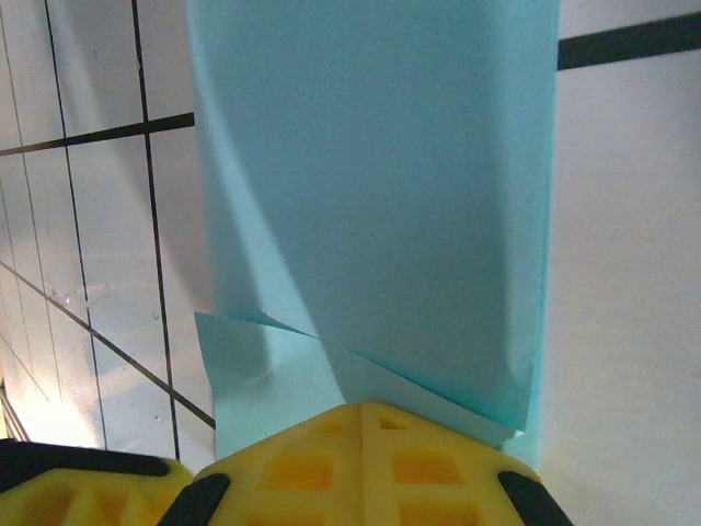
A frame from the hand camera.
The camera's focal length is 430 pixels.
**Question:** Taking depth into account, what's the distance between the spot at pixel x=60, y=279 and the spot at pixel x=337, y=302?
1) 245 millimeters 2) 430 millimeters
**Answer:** 1

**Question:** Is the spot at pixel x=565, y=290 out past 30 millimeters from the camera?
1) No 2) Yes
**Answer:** 2

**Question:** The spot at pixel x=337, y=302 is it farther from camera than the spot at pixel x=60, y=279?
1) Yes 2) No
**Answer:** 2

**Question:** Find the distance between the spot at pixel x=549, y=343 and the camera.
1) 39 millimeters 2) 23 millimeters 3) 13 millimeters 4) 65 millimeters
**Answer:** 4

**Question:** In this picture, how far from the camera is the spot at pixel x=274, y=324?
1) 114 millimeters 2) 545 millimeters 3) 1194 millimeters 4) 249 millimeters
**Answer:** 1

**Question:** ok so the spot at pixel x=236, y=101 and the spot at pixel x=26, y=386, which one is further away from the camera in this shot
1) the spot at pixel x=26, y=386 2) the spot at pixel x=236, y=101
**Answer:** 1

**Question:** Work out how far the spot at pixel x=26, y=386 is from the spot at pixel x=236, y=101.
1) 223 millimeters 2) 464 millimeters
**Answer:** 2

